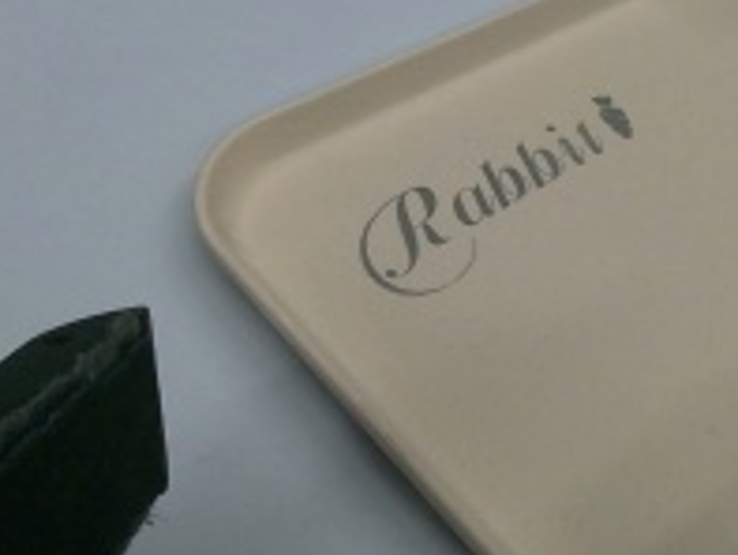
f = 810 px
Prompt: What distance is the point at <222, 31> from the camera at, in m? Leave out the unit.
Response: 0.273

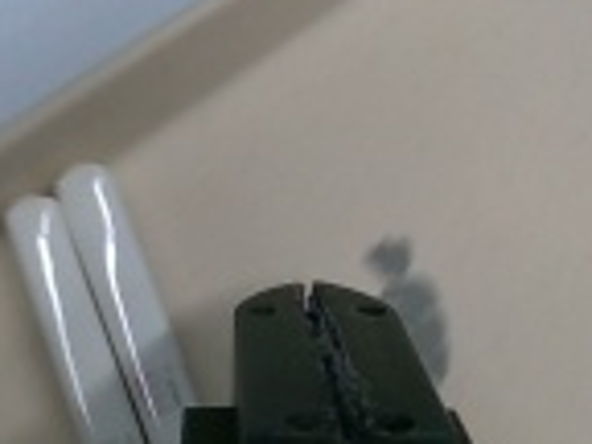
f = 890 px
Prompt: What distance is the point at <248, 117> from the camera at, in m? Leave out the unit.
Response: 0.130

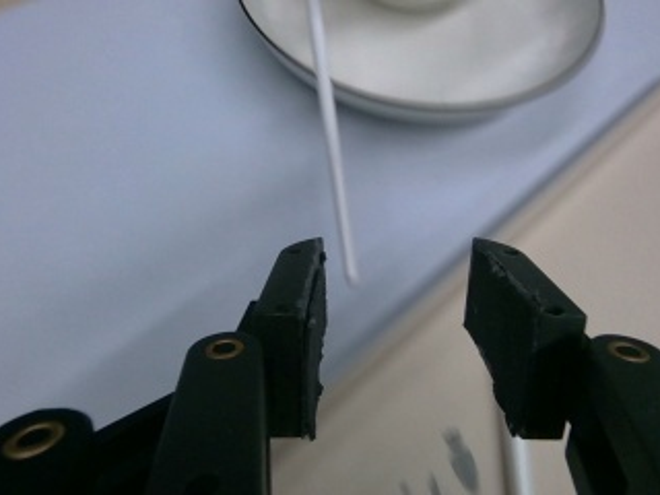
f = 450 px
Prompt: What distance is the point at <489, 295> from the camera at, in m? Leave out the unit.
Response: 0.087

